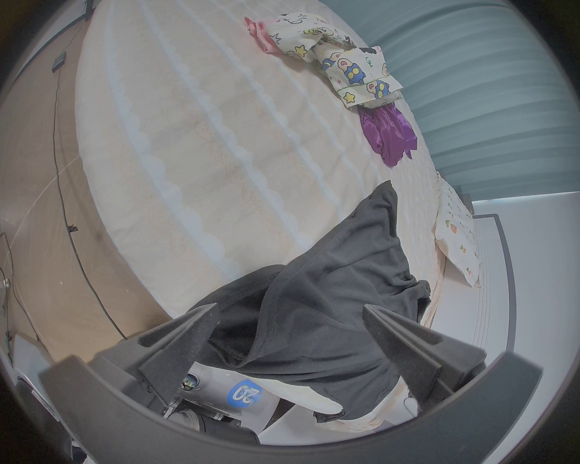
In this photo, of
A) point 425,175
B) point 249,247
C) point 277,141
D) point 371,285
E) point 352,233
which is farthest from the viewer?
point 425,175

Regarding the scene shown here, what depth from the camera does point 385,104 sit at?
0.805 feet

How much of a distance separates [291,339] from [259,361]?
0.043 m

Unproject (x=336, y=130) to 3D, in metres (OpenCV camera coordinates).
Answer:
(0.079, -0.168, 0.225)

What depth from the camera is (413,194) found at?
41.0cm

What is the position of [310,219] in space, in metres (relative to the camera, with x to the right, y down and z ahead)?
(0.026, -0.015, 0.183)

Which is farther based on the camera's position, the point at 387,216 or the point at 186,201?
the point at 387,216

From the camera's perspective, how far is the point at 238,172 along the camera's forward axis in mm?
142

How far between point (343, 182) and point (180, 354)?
24.9cm

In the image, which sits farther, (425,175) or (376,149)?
(425,175)

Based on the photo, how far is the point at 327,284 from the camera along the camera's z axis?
0.186 m

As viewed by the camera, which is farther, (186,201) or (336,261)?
(336,261)

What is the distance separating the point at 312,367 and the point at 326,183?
9.61 inches

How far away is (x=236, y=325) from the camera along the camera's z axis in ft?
0.405

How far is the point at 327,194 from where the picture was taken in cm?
20.0

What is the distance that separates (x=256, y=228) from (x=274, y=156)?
0.272 feet

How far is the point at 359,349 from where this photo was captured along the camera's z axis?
0.718ft

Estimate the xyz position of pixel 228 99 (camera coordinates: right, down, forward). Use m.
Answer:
(-0.068, -0.148, 0.136)

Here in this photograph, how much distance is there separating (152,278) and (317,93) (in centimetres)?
33.9

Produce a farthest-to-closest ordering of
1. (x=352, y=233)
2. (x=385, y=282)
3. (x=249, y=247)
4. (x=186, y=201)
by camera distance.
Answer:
(x=385, y=282) → (x=352, y=233) → (x=249, y=247) → (x=186, y=201)

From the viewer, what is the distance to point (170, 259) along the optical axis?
0.109 m

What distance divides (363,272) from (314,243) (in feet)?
0.363

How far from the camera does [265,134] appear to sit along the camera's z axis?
0.159 m
